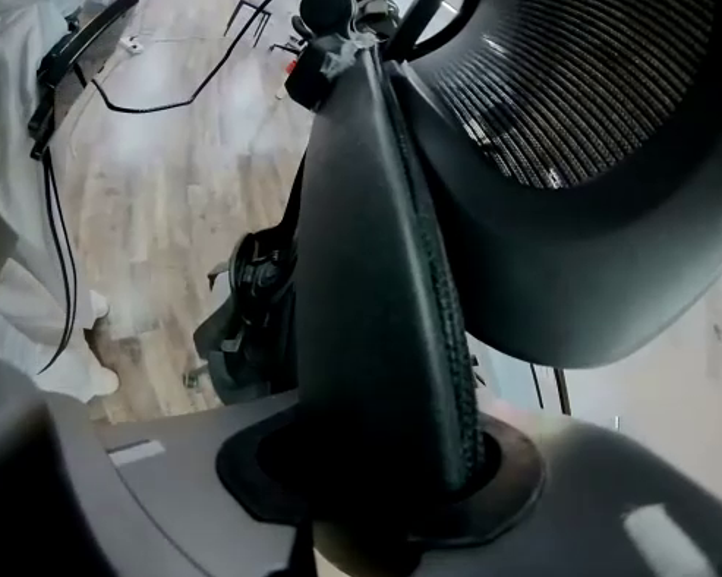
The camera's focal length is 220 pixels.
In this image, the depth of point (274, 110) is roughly 1.43 m.
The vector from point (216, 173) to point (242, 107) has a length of 0.71 m.
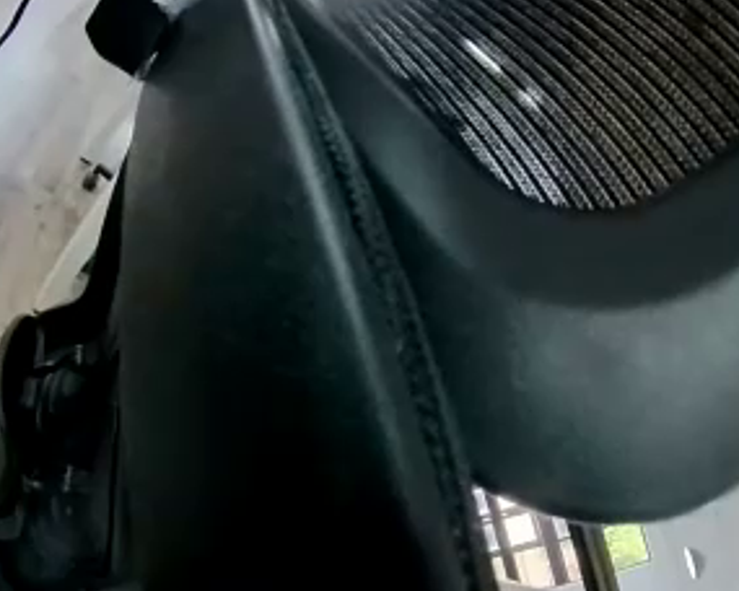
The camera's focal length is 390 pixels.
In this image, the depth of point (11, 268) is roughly 0.87 m.
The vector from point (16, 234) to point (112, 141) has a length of 0.58 m.
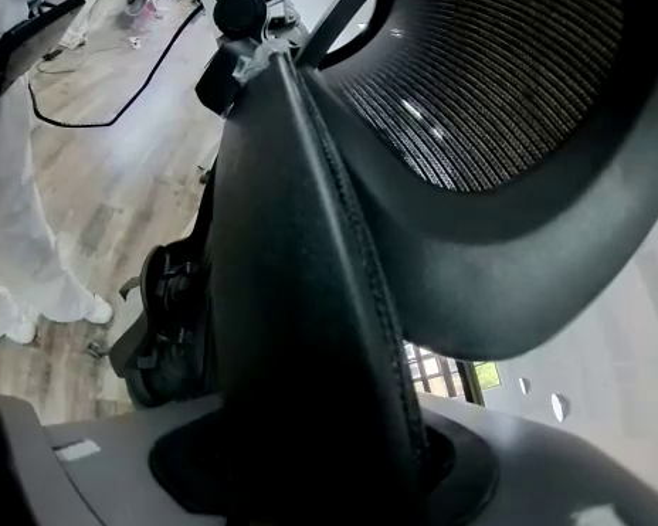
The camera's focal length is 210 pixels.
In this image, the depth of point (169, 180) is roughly 1.11 m.
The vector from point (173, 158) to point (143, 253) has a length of 0.78 m.
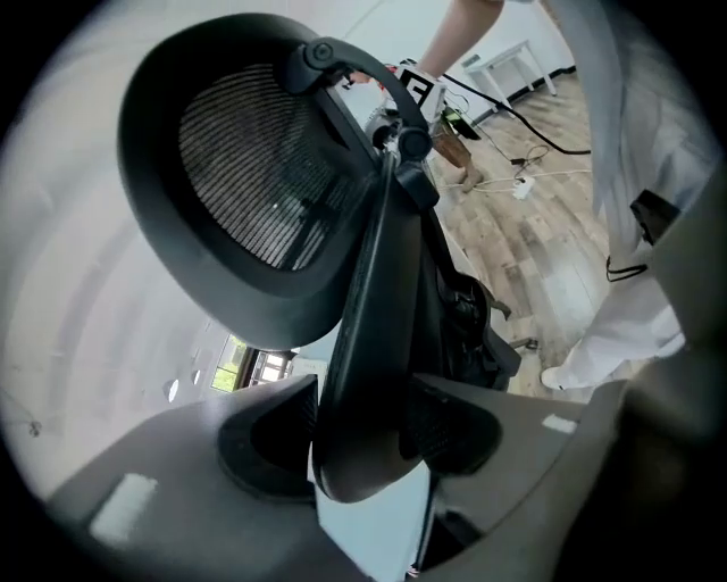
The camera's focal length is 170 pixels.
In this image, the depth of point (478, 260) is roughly 1.07 m.
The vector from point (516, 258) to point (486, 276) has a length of 0.23 m.
